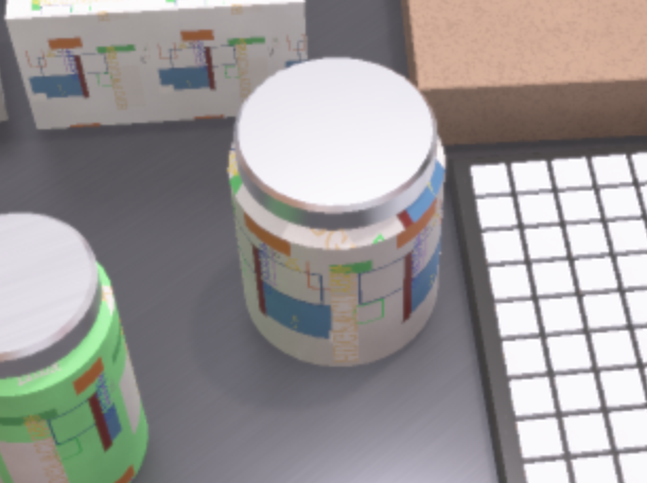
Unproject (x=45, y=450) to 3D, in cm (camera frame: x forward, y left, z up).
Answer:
(51.5, 9.8, -7.4)

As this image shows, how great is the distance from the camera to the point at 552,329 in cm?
59.0

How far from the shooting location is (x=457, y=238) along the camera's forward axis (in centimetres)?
64.0

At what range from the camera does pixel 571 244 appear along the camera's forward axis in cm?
61.5

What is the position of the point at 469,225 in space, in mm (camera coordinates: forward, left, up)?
(627, -66, 7)

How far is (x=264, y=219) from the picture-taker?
534 millimetres

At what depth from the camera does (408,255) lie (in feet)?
1.797

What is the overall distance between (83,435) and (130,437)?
35 mm

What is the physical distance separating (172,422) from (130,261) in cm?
8.5

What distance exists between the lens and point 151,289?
24.78 inches

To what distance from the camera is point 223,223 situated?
650 mm

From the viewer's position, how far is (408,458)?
0.576 meters

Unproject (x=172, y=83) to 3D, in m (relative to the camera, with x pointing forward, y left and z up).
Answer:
(0.665, 0.071, 0.074)

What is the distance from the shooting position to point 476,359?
1.976 ft
